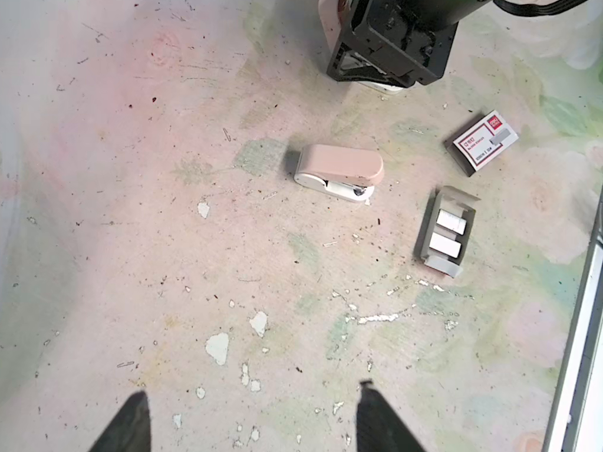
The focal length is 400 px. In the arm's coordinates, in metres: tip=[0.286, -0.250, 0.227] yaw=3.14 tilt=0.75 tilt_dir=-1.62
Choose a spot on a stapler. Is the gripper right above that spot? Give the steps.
Stapler: at (343, 172)
Spot straight below the gripper: (234, 338)
Offset right in the picture ~ 0.079 m
Offset up in the picture ~ 0.109 m
Picture right, in the arm's axes = (cos(yaw), sin(yaw)) = (cos(3.14), sin(3.14)) = (-1.000, 0.002)
Picture up, in the arm's axes = (-sin(yaw), cos(yaw)) = (-0.002, -1.000)
Move = offset right * picture right + offset up * picture up = 0.079 * (-1.000, 0.002) + 0.109 * (-0.002, -1.000) = (-0.079, -0.109) m
Target = tip + move = (0.286, -0.250) + (-0.079, -0.109) = (0.207, -0.359) m
Distance to move = sqrt((-0.079)**2 + (-0.109)**2) = 0.135 m
Lined up (within 0.02 m)? 0.135 >= 0.02, so no
